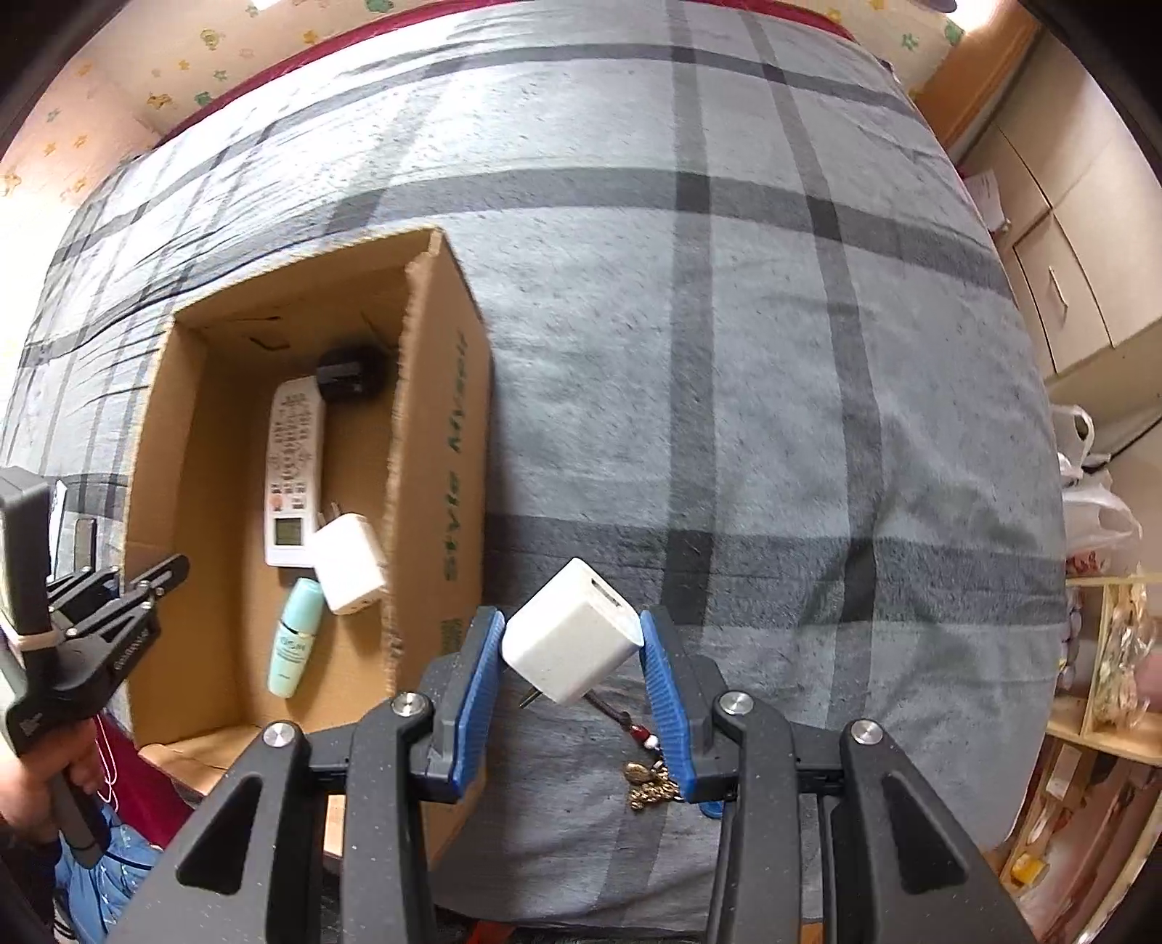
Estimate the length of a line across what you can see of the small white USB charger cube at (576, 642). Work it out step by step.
Actual size ≈ 2.8 cm
Opposite edges: (532, 597), (607, 674)
Size in the image = √((607 - 532)² + (674 - 597)²) = 107 px
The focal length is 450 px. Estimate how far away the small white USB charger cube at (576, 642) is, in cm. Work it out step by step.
Distance = focal length × actual size / size in the image = 450 × 2.8 / 107 = 11.8 cm
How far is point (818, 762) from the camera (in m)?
0.061
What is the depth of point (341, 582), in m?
0.237
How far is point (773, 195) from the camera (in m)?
0.285
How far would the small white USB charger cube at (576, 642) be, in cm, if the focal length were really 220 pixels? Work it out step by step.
Distance = focal length × actual size / size in the image = 220 × 2.8 / 107 = 5.8 cm
